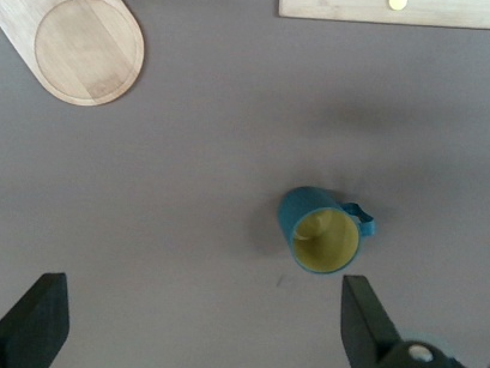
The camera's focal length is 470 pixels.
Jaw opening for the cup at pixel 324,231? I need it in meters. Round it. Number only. 0.11
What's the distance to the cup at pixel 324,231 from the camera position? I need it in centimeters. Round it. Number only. 60
